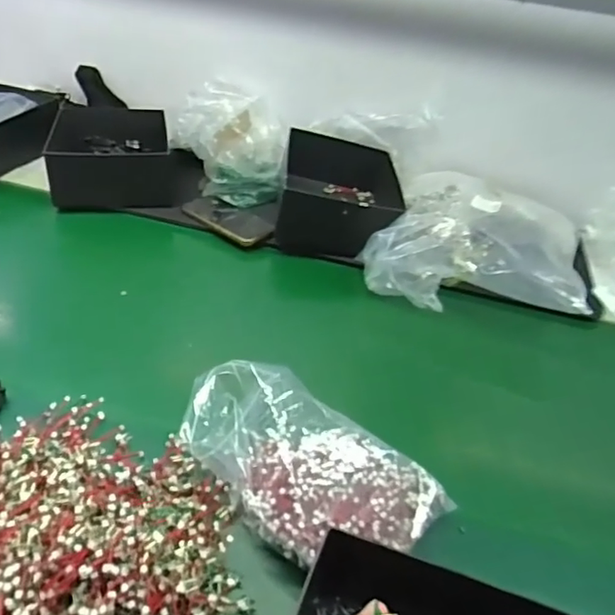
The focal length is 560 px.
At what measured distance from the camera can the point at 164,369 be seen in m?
0.928

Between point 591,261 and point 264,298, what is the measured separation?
573 mm

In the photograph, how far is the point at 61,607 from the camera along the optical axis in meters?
0.398

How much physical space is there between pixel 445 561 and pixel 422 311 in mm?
455

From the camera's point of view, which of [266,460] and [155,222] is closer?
[266,460]

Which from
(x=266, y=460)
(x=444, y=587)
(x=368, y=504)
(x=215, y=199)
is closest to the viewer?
(x=444, y=587)

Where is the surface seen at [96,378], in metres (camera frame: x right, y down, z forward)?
(-0.357, 0.121, 0.958)

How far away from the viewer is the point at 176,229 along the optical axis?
890 millimetres

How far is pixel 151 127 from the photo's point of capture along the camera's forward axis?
3.407 ft

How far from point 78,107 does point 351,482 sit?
0.928 meters

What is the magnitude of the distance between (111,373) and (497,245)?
2.120 ft

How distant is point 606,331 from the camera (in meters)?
0.835

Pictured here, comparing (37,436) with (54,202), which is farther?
(54,202)

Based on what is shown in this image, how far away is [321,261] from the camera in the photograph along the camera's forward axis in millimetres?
787

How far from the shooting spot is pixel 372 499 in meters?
0.462

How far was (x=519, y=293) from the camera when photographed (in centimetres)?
76.5

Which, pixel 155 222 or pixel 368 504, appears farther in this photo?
pixel 155 222

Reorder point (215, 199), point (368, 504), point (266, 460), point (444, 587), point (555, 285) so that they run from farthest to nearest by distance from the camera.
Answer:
point (215, 199), point (555, 285), point (266, 460), point (368, 504), point (444, 587)

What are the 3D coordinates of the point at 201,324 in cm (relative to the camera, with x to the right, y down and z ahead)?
(-16.8, 2.8, 89.5)

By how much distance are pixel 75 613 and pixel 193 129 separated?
31.91 inches

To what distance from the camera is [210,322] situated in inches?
34.93

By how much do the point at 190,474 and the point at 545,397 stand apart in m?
0.581

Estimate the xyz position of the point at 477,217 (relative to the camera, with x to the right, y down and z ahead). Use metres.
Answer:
(0.263, -0.138, 0.871)
